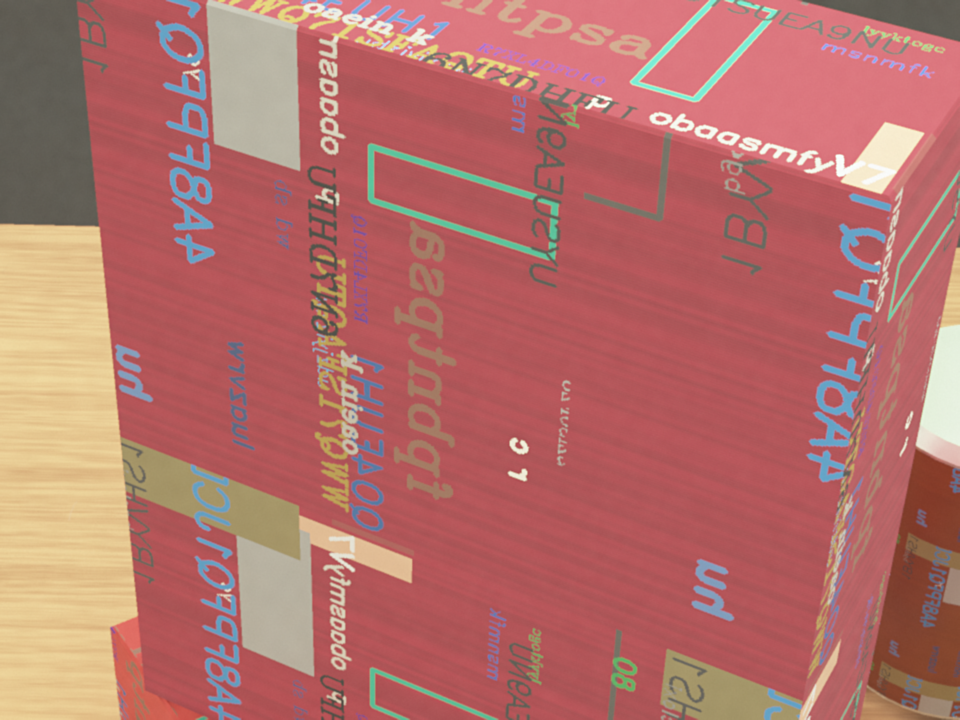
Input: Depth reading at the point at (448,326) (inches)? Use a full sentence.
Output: The image puts the point at (448,326) at a depth of 16.2 inches.
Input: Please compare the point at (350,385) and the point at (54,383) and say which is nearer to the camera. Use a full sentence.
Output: From the camera's viewpoint, the closer of the point at (350,385) and the point at (54,383) is the point at (350,385).
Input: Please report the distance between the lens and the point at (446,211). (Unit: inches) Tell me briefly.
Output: The point at (446,211) is at a depth of 15.6 inches.
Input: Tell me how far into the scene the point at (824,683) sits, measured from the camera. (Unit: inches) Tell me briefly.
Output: The depth of the point at (824,683) is 17.3 inches.
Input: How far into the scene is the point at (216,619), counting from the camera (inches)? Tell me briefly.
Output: The point at (216,619) is at a depth of 19.8 inches.
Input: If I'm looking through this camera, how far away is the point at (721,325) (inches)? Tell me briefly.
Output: The point at (721,325) is at a depth of 14.9 inches.
